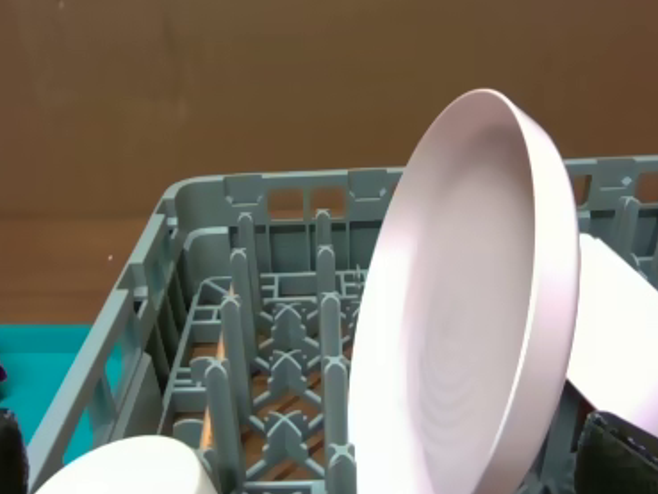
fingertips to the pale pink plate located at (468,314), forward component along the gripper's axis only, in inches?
That'd be 5.7 inches.

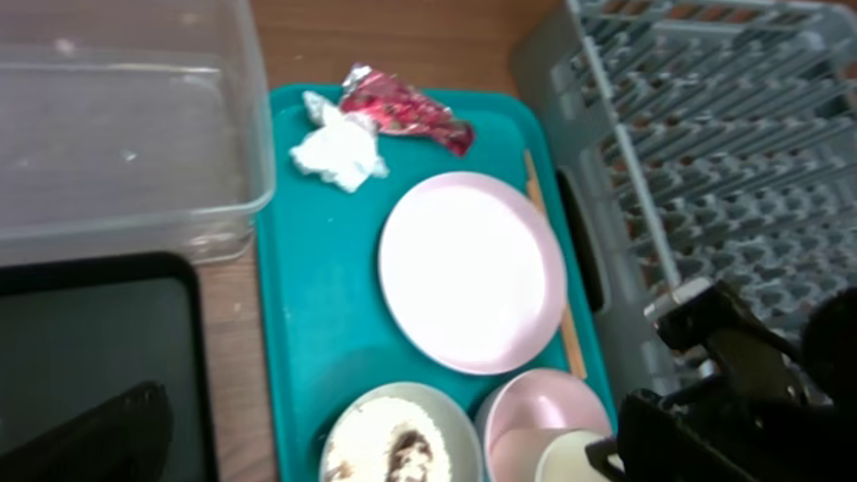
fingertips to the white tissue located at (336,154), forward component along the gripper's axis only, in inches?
That'd be 12.8 inches.

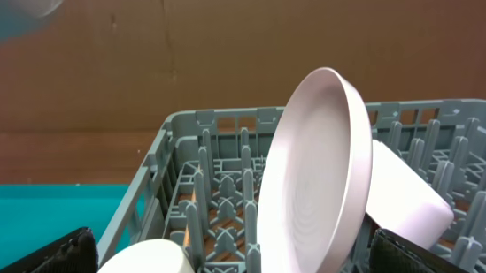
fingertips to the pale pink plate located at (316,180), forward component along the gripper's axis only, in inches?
That'd be 5.7 inches.

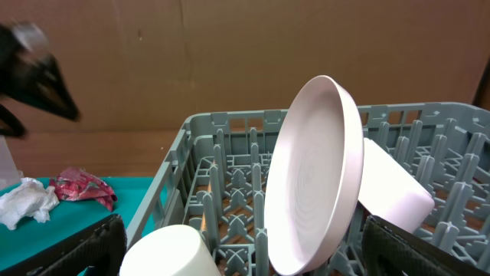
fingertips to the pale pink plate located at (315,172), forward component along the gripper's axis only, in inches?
That'd be 5.6 inches.

